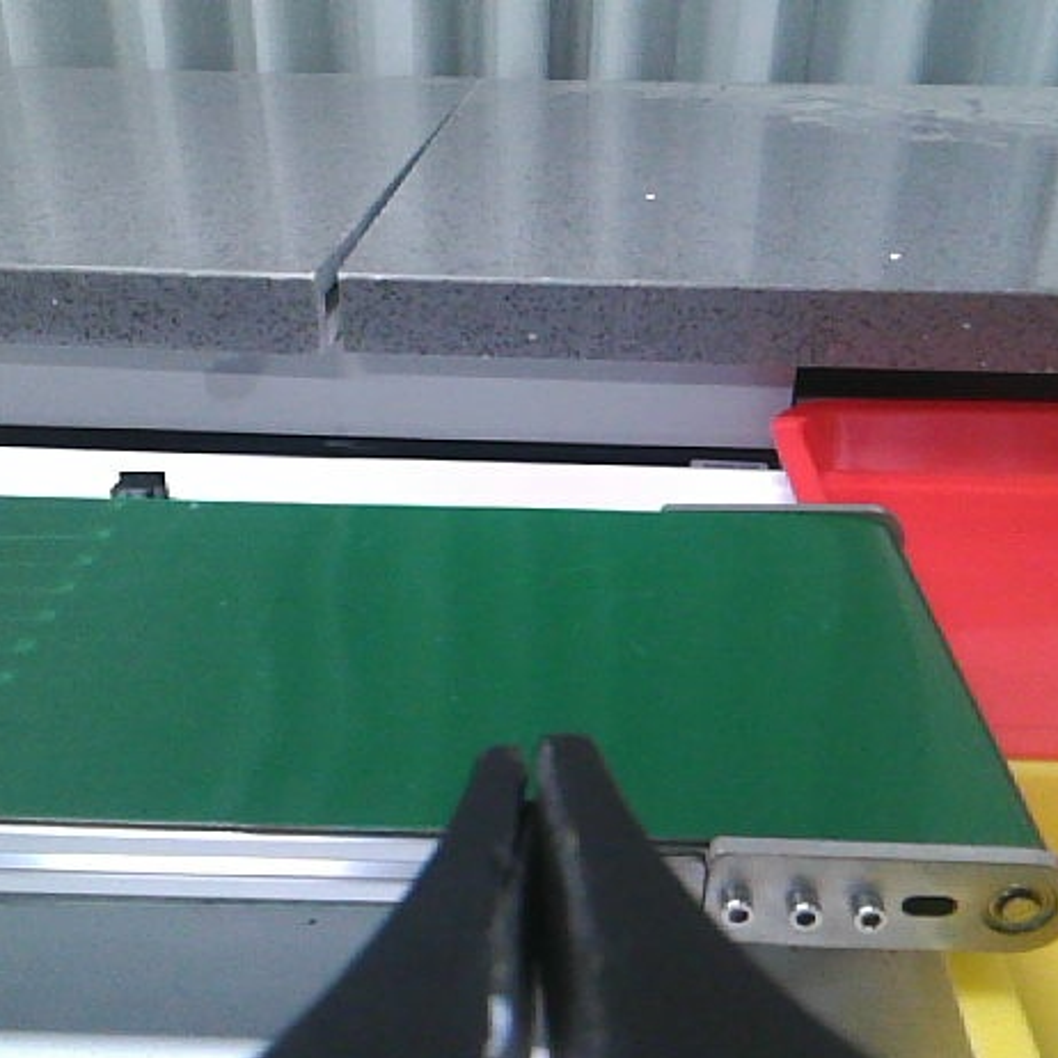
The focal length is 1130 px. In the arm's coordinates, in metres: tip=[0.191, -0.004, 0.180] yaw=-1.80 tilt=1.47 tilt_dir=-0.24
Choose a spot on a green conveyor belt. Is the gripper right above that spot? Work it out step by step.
Green conveyor belt: pixel (177, 662)
Going straight down, the gripper lands: below the picture
Gap right in the picture: about -0.095 m
Gap up in the picture: about 0.167 m
Picture right, in the arm's axes = (cos(yaw), sin(yaw)) = (cos(-1.80), sin(-1.80)) = (-0.227, -0.974)
Picture up, in the arm's axes = (-sin(yaw), cos(yaw)) = (0.974, -0.227)
Move = gap right * picture right + gap up * picture up = -0.095 * (-0.227, -0.974) + 0.167 * (0.974, -0.227) = (0.184, 0.055) m
Target = tip + move = (0.191, -0.004) + (0.184, 0.055) = (0.375, 0.051) m
Distance to move = sqrt(0.184^2 + 0.055^2) = 0.192 m
Lined up (within 0.02 m)? 0.192 >= 0.02, so no
